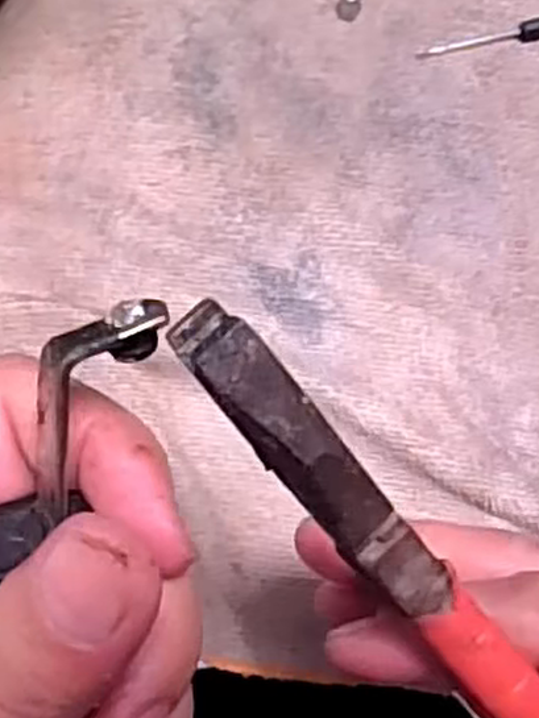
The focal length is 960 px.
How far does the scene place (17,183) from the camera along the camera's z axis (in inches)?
13.18

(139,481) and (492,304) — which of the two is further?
(492,304)

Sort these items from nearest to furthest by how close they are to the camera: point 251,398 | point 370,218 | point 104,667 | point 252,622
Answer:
1. point 104,667
2. point 251,398
3. point 252,622
4. point 370,218

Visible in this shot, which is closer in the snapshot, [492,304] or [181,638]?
[181,638]

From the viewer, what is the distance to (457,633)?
7.65 inches

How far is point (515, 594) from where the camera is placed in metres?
0.211

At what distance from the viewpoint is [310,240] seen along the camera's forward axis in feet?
1.109

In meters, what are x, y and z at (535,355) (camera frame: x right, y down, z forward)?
(0.092, -0.001, 0.336)

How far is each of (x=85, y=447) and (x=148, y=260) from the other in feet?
0.553

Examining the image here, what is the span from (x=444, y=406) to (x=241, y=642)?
104mm

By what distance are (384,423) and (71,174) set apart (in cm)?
13.6

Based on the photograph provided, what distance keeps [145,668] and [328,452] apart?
51 mm

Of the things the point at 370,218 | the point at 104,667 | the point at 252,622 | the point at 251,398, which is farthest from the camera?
the point at 370,218

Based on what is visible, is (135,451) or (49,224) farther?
(49,224)

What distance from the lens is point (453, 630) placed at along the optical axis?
194 millimetres

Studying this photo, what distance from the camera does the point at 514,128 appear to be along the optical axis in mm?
349

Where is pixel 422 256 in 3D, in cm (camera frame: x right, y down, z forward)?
(5.3, -3.5, 34.0)

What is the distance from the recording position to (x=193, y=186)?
0.341 metres

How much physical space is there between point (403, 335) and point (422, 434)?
3.6cm

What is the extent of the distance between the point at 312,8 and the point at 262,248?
0.089m

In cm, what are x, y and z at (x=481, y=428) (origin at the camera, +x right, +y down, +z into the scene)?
(7.3, 2.4, 33.1)

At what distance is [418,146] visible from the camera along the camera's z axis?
1.140 feet

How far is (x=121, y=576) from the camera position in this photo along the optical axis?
0.138 metres
